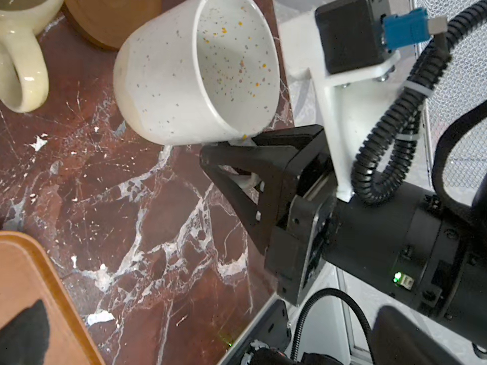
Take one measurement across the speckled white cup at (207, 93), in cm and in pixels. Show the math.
True size ≈ 8.3 cm
Opposite edges: (165, 12), (231, 140)
Size in pixels = sqrt((231 - 165)^2 + (140 - 12)^2) = 144 px
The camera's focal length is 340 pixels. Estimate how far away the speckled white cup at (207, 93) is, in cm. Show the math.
Depth = focal length * true size / size in pixels = 340 * 8.3 / 144 = 19.6 cm
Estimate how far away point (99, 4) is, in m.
0.309
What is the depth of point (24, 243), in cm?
25.6
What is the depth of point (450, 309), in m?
0.151
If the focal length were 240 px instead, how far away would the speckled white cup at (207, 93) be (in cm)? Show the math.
Depth = focal length * true size / size in pixels = 240 * 8.3 / 144 = 13.8 cm
